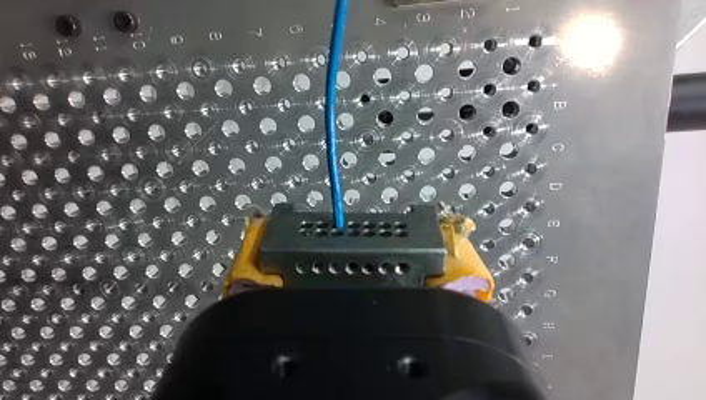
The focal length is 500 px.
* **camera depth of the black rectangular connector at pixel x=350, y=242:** 11.6 cm
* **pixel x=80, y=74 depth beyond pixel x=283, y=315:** 17.7 cm
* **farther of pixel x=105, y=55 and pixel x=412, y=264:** pixel x=105, y=55
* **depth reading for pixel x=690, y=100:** 26.2 cm
